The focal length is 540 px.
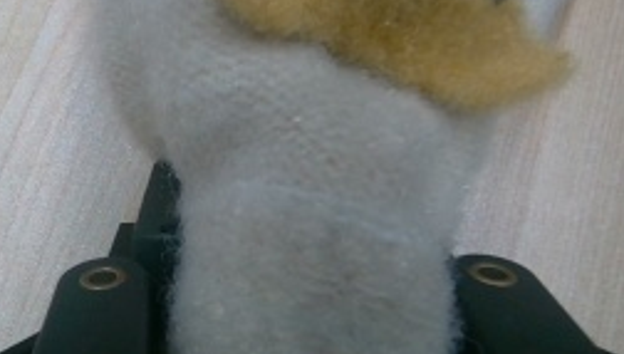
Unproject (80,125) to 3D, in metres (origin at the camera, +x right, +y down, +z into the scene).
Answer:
(-0.051, -0.012, 0.113)

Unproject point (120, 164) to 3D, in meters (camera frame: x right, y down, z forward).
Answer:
(-0.041, -0.003, 0.112)

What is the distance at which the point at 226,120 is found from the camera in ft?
0.25

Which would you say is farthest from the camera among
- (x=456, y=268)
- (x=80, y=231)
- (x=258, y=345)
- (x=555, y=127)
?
(x=555, y=127)

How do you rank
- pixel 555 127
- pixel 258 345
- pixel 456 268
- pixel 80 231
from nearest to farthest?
pixel 258 345 < pixel 456 268 < pixel 80 231 < pixel 555 127

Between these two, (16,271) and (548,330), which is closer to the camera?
(548,330)

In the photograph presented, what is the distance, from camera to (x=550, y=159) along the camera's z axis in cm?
12.5

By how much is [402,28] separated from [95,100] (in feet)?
0.23

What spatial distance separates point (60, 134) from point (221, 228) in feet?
0.20

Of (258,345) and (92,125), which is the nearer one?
(258,345)

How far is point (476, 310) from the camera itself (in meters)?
0.07

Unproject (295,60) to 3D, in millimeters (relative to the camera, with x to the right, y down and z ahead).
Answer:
(-3, -16, 77)

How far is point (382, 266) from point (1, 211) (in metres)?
0.08

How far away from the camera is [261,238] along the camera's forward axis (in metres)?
0.07

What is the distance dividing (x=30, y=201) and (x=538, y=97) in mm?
114

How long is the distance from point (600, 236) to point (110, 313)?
10.2 centimetres

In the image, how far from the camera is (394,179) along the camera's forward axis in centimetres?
7.4

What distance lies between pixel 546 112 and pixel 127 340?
10.4 centimetres

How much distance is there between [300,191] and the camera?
70 mm

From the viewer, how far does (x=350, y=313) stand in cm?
6.6

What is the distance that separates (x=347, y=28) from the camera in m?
0.08

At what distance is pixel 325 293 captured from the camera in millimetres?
66

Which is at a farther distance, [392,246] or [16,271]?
[16,271]
